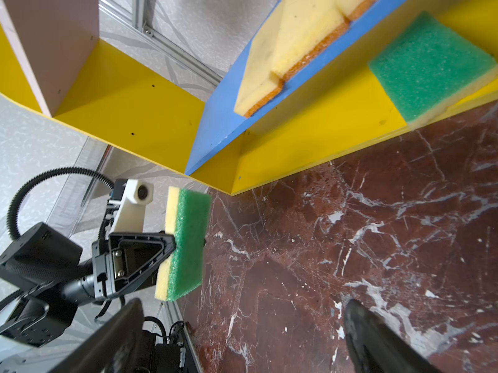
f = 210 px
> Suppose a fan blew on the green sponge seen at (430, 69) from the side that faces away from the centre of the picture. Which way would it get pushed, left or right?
left
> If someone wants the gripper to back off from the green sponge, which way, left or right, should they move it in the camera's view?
left
